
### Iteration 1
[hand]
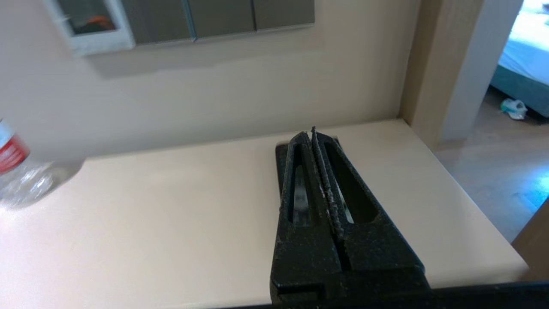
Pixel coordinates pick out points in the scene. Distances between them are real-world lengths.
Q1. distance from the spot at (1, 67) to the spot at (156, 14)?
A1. 26.7 centimetres


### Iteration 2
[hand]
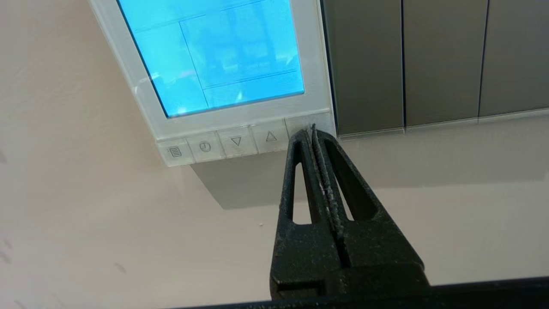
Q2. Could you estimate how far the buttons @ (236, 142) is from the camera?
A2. 12.6 centimetres

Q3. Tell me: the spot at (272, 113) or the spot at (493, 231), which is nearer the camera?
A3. the spot at (272, 113)

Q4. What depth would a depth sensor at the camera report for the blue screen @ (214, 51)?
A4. 10.8 centimetres

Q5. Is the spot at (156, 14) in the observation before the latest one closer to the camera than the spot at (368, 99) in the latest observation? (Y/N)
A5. N

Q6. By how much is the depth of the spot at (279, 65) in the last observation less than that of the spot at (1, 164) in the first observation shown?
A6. 30.8 centimetres

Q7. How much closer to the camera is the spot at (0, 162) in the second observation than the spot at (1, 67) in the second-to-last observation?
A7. 25.7 centimetres

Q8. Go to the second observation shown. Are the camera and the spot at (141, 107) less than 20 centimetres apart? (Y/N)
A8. Y

